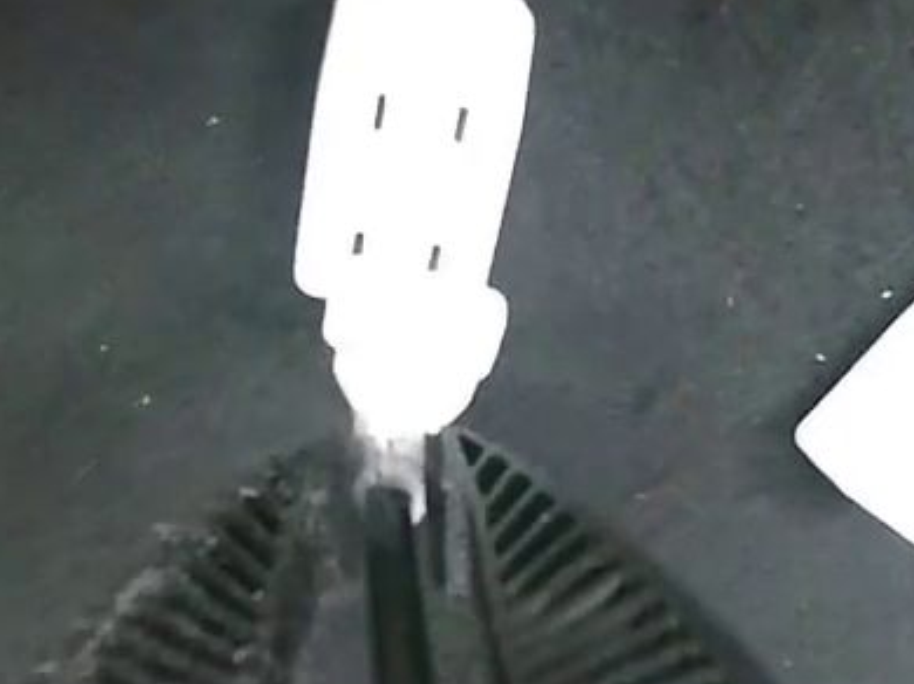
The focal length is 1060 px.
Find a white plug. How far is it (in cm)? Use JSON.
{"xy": [420, 99], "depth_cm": 15.0}
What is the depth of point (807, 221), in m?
0.190
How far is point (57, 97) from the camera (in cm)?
16.3
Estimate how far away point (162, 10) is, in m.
0.160
